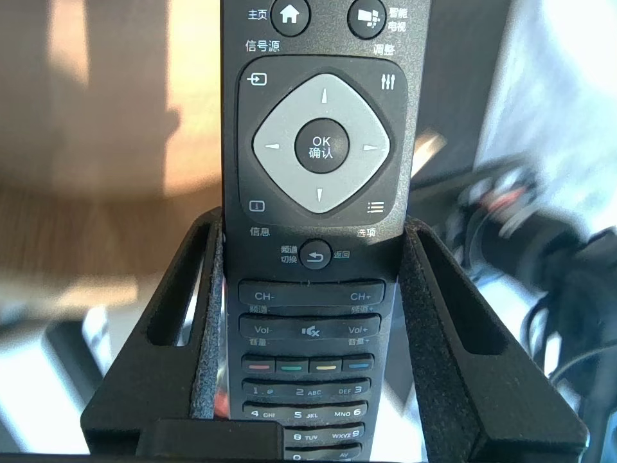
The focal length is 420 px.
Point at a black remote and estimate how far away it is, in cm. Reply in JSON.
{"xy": [321, 55], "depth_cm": 9.6}
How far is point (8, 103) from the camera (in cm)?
25.6
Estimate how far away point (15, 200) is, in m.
0.263
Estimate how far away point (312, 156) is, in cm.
10.2
